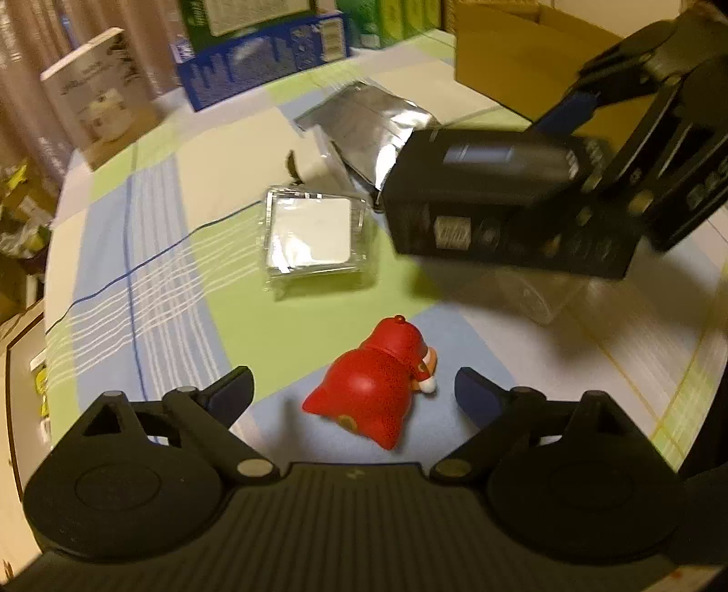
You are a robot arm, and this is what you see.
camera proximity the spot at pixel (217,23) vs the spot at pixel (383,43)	The spot at pixel (217,23).
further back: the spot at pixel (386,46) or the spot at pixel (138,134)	The spot at pixel (386,46).
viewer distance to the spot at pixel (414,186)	15.5 cm.
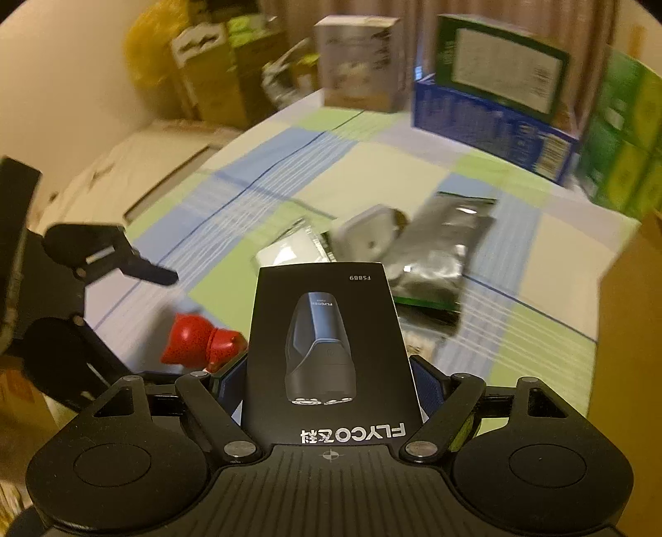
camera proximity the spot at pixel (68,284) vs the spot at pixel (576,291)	The spot at pixel (68,284).
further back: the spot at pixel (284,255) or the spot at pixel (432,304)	The spot at pixel (284,255).
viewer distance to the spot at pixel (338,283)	12.2 cm.
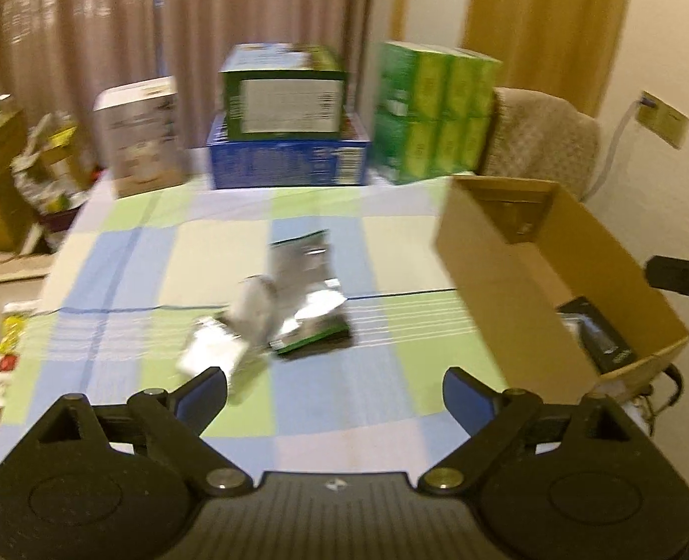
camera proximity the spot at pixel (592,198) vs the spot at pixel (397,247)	The spot at pixel (397,247).
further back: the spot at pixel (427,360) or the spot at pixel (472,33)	The spot at pixel (472,33).
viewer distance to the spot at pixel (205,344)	35.9 cm.
